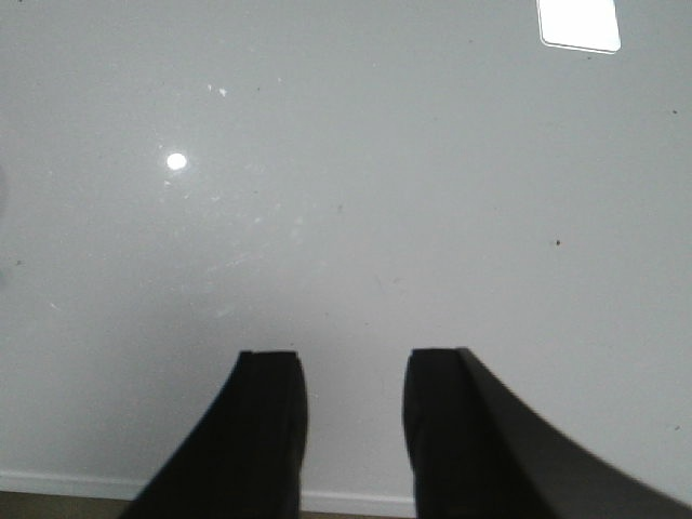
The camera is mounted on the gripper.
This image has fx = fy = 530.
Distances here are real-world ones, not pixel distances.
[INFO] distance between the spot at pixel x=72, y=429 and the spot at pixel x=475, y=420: 27.8 centimeters
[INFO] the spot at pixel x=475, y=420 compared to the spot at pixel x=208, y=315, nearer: the spot at pixel x=475, y=420
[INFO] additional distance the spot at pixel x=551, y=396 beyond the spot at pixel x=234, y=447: 24.8 centimeters
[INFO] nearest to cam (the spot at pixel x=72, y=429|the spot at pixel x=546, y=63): the spot at pixel x=72, y=429
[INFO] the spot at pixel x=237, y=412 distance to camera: 8.7 centimeters
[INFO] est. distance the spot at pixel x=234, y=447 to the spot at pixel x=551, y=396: 29.3 centimeters
